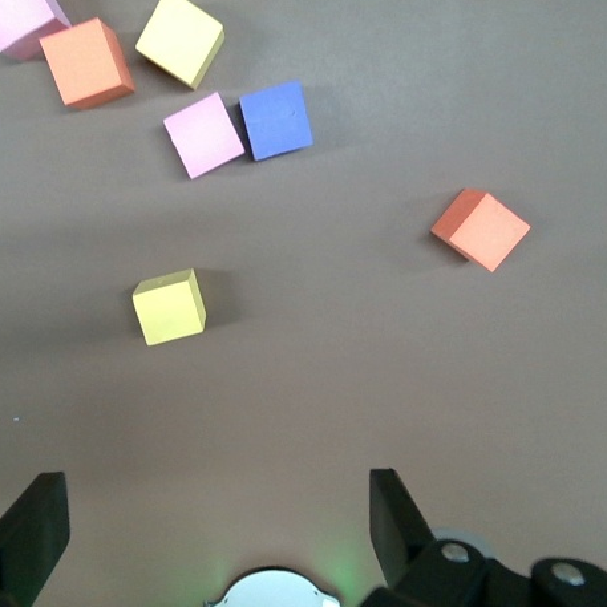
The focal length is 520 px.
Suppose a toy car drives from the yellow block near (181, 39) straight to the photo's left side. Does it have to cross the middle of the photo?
No
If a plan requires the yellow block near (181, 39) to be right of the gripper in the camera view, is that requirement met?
No
